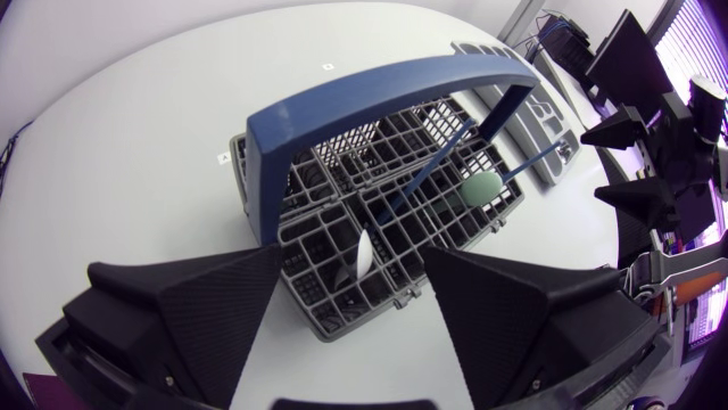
How far away does the spot at pixel x=313, y=100 sit from the point where this was shot? [inches]
Answer:
3
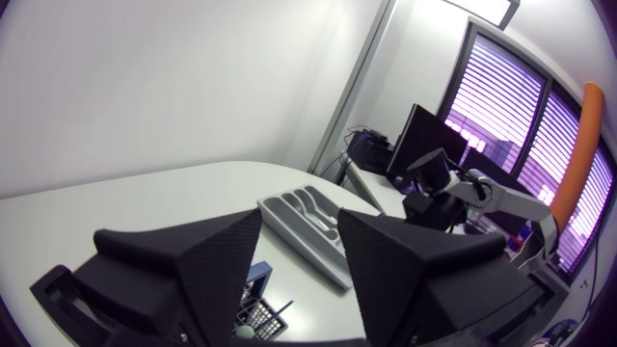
How far away does the spot at pixel x=461, y=184 sit from the point where this was shot? [inches]
Answer:
10
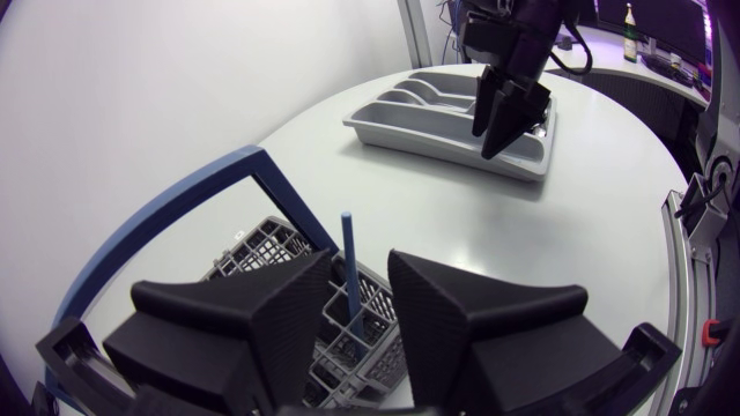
How far away does the blue stick at x=350, y=260 sit from the point where this was shot? [inches]
Answer:
4
